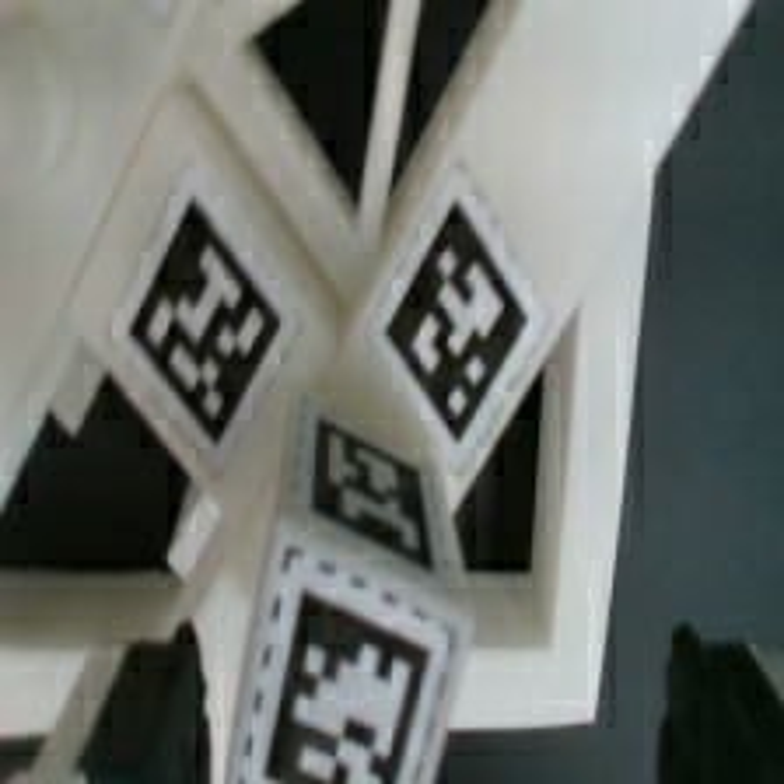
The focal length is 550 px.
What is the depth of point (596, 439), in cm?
19.1
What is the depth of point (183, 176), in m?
0.095
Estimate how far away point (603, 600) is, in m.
0.205
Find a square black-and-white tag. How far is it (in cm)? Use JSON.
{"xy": [201, 320], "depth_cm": 10.0}
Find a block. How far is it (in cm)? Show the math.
Pixel: (358, 642)
Edge pixels: (265, 591), (467, 634)
Size in pixels = √((467 − 265)² + (634 − 591)²) = 207 px
Actual size ≈ 2.9 cm
Distance from the camera = focal length × actual size ÷ size in pixels = 550 × 2.9 ÷ 207 = 7.7 cm
